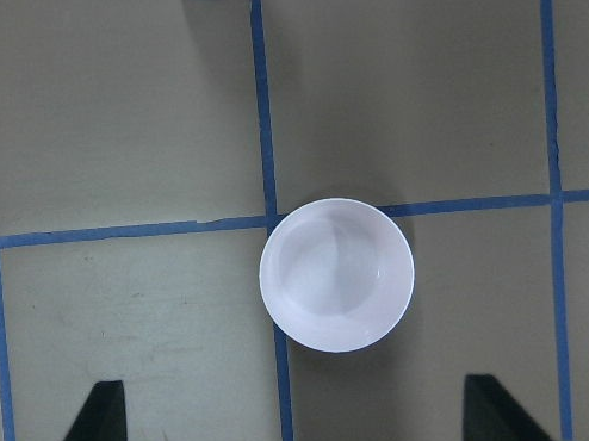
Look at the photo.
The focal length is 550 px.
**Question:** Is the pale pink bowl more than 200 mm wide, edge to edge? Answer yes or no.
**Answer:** No

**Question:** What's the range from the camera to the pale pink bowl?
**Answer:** The range from the camera to the pale pink bowl is 474 mm.

